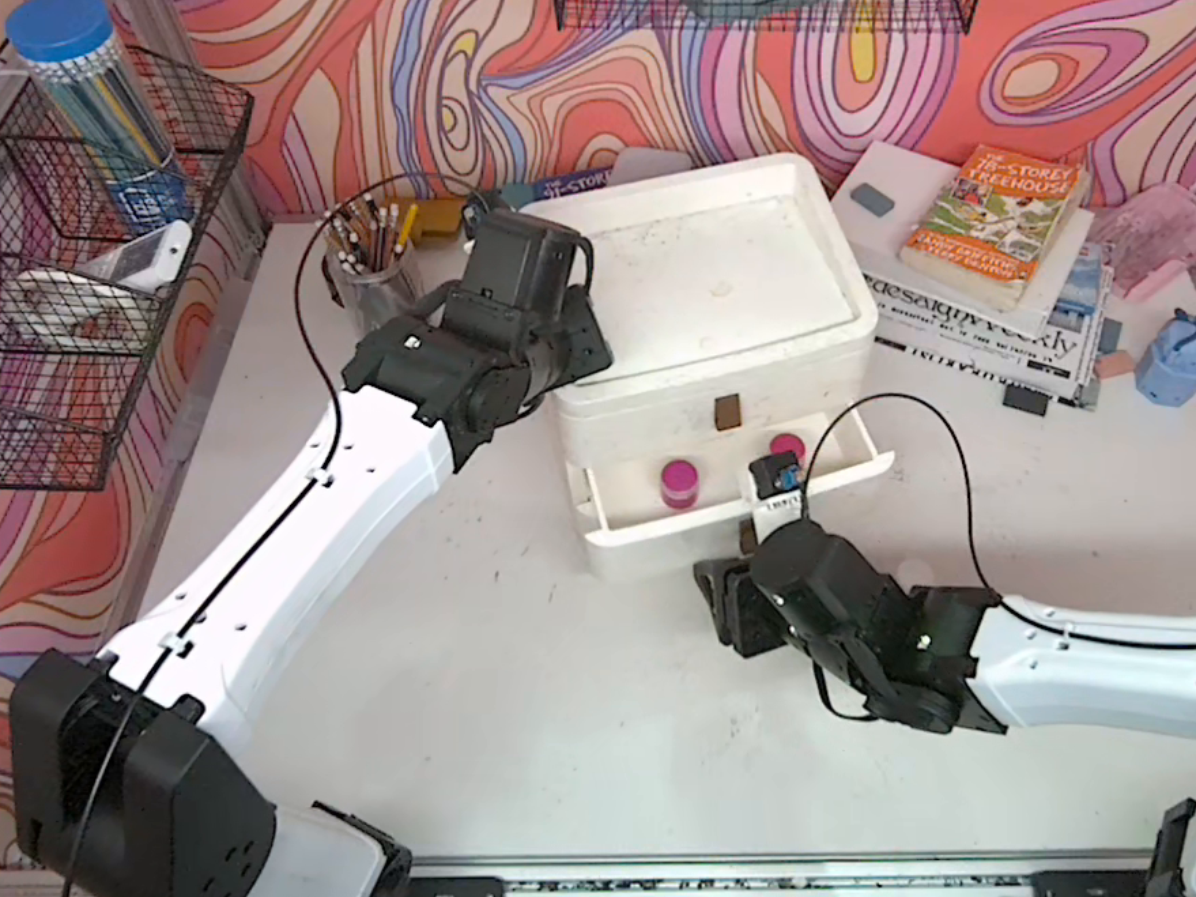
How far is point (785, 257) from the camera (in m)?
0.873
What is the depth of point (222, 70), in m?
1.079
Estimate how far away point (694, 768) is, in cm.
83.0
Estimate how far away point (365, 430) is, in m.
0.516
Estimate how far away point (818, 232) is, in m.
0.875
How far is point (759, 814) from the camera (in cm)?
81.8
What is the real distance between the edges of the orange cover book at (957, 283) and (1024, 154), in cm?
19.9
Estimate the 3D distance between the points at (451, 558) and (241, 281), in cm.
48.0
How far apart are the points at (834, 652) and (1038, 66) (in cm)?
73.4
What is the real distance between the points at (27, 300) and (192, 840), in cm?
48.1
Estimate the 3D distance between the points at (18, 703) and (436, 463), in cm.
20.2
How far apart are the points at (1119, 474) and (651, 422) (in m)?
0.535
